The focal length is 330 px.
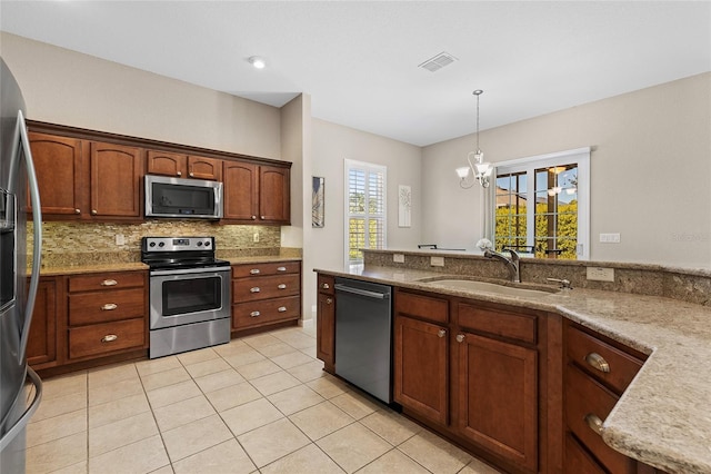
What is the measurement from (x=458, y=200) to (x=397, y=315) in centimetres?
441

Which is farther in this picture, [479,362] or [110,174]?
[110,174]

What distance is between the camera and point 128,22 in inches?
112

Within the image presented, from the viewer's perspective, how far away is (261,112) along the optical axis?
4.62m

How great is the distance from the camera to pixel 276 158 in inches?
188

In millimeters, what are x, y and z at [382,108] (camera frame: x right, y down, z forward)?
(398, -1874, 4805)

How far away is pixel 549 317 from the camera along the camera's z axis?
4.92ft

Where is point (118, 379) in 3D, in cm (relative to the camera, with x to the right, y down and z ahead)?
(-203, 122, 281)

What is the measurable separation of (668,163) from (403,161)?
383 cm

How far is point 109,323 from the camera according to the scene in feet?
9.93

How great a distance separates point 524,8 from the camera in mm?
2629

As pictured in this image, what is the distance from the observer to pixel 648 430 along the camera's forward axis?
0.57 m

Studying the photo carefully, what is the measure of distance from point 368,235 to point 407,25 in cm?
351

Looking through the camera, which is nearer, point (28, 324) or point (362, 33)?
point (28, 324)

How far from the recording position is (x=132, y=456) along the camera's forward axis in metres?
1.85

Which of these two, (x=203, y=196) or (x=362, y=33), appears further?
(x=203, y=196)

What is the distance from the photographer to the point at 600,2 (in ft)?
8.43

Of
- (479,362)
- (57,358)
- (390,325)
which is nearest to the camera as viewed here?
(479,362)

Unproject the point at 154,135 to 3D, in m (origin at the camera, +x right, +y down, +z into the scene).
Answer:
(-2.29, -1.16, 3.75)

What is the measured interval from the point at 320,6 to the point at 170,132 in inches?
92.1

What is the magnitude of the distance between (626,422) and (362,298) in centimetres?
189

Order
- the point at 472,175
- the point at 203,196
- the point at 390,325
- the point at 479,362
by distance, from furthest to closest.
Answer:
the point at 472,175 → the point at 203,196 → the point at 390,325 → the point at 479,362

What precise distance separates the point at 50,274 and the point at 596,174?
243 inches
